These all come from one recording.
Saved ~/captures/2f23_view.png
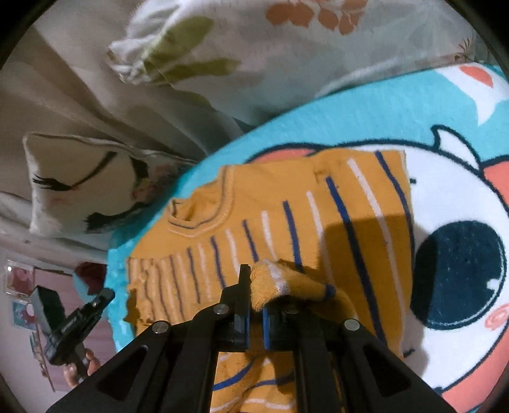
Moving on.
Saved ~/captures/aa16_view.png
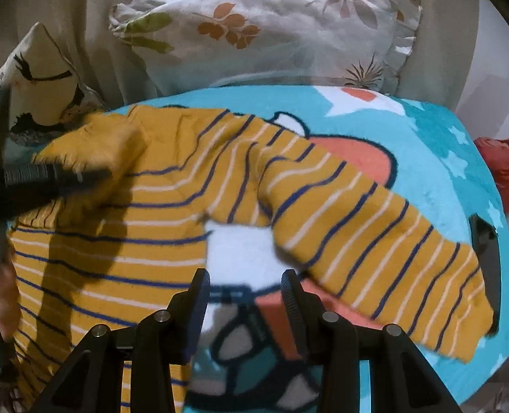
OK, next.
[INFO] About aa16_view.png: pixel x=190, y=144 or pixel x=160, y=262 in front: Pixel x=160, y=262
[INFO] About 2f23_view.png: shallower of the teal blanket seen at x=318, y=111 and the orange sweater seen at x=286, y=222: The orange sweater
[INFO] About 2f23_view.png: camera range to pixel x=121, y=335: 37.1 centimeters
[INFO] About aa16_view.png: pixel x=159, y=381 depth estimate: 4.2 centimeters
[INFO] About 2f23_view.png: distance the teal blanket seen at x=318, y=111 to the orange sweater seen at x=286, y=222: 13.1 centimeters
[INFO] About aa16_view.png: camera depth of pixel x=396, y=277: 15.8 centimeters
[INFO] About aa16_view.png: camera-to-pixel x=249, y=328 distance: 15.4 centimeters
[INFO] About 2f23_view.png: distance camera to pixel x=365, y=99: 14.8 centimeters
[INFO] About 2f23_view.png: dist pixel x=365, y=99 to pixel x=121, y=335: 68.1 centimeters
